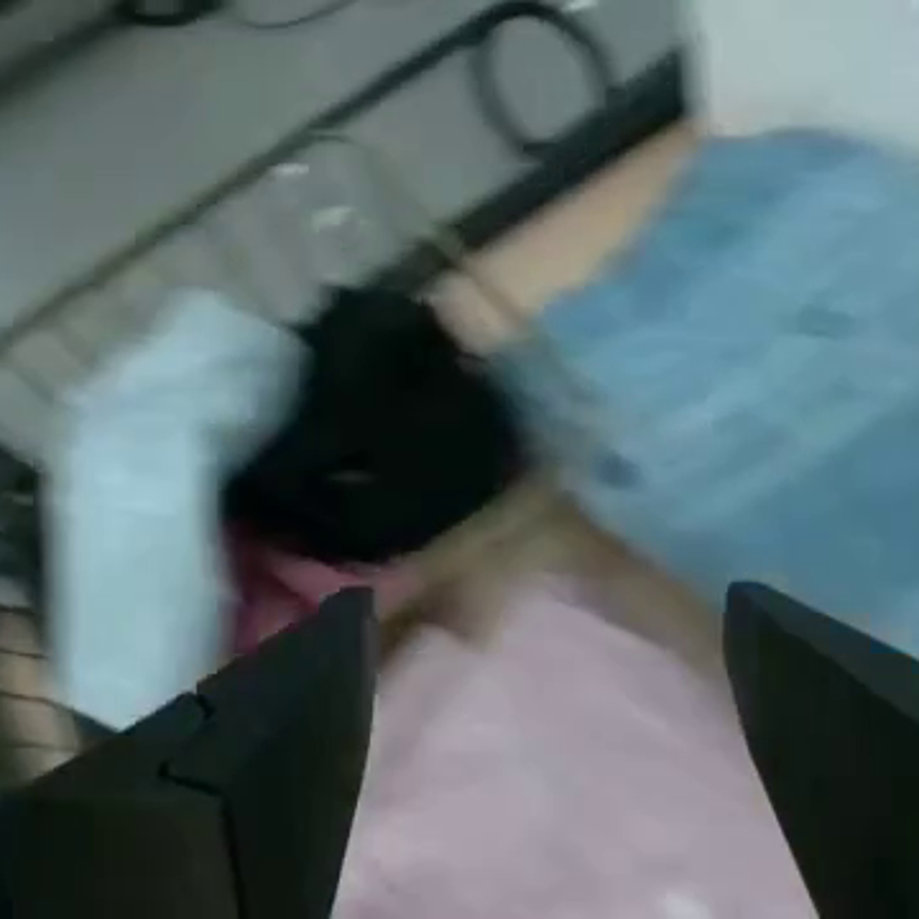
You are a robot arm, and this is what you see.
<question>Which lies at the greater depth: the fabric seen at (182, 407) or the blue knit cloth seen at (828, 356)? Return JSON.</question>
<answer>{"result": "fabric"}</answer>
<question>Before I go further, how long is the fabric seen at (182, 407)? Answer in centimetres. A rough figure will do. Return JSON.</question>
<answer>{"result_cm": 20}</answer>
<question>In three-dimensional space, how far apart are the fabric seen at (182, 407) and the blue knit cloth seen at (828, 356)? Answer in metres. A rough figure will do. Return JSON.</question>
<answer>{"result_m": 0.26}</answer>
